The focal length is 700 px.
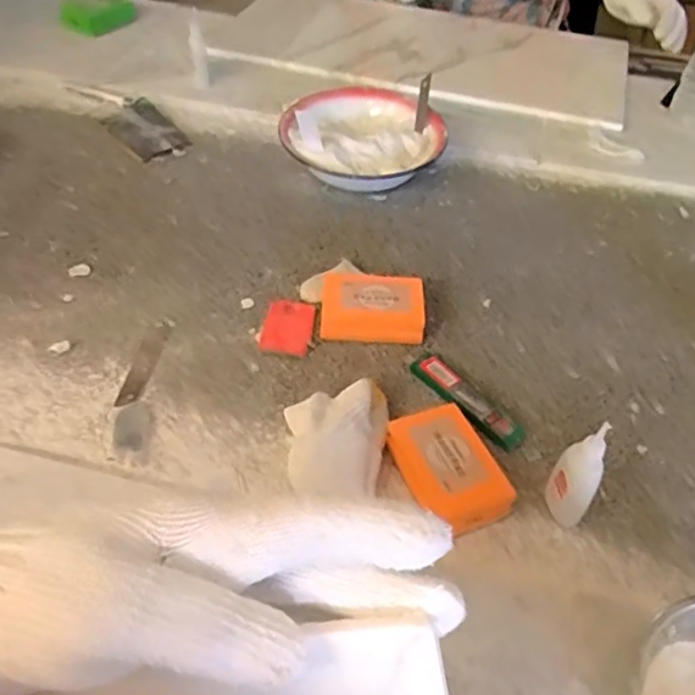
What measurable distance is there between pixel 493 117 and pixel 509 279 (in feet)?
0.98

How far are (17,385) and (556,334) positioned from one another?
0.48 metres

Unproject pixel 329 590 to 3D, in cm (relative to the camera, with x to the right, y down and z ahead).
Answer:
(-0.6, 8.3, 23.9)

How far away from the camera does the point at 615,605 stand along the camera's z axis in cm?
47.1

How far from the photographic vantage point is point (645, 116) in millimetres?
944

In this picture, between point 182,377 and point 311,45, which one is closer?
point 182,377

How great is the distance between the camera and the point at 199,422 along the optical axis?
575mm

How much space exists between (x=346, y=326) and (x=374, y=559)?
1.350 ft

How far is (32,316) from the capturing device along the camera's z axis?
647mm

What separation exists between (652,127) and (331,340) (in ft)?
1.91

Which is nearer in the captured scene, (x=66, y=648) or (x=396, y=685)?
(x=66, y=648)

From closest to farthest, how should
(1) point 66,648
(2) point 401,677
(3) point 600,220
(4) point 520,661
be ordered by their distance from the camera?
(1) point 66,648 → (2) point 401,677 → (4) point 520,661 → (3) point 600,220

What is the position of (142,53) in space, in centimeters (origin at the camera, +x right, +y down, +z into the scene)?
(-29.5, -42.2, 99.9)

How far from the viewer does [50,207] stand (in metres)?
0.78

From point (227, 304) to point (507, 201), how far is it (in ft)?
1.16

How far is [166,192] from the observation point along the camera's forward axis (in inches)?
31.36

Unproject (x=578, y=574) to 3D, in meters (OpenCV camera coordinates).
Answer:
(0.162, 0.159, 0.488)

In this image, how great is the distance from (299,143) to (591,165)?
35.6cm

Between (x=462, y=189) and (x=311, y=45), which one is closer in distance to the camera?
(x=462, y=189)

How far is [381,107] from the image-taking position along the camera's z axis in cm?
85.5

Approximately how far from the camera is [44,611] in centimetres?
20.3

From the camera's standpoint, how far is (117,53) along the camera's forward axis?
3.390ft

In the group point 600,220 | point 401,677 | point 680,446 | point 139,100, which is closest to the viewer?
point 401,677
